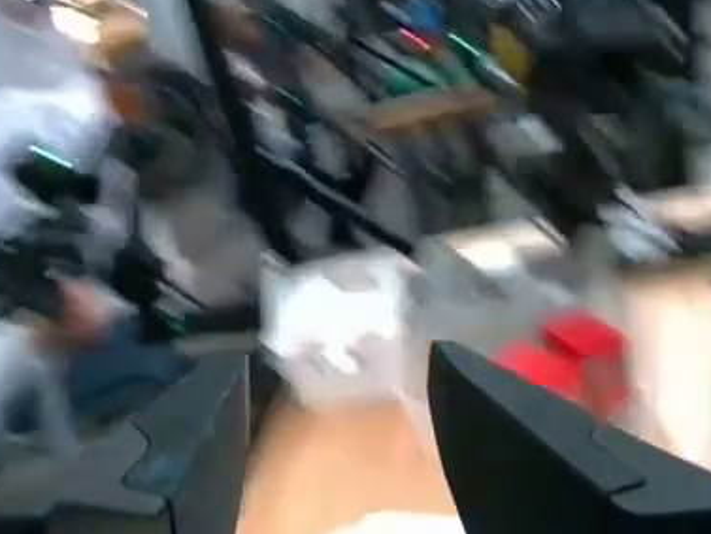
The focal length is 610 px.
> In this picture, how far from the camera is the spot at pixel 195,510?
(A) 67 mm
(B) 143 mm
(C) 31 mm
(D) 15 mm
(A)
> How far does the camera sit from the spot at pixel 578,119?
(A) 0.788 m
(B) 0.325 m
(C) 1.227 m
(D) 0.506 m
(D)
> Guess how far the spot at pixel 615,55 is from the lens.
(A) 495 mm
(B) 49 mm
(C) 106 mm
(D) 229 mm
(A)
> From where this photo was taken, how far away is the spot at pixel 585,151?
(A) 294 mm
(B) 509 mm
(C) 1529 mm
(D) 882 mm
(B)
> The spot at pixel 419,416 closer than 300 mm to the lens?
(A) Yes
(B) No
(B)
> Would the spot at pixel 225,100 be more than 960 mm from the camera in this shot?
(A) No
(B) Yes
(A)
